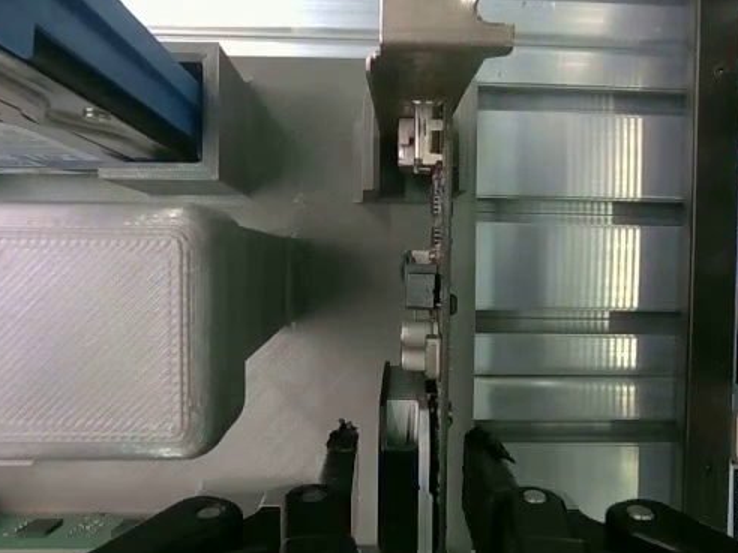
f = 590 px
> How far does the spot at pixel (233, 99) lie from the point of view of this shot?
17.7 centimetres
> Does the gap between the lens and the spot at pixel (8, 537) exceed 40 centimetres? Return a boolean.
False
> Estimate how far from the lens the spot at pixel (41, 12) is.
8.6 centimetres
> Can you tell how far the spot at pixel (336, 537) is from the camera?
8.8 centimetres
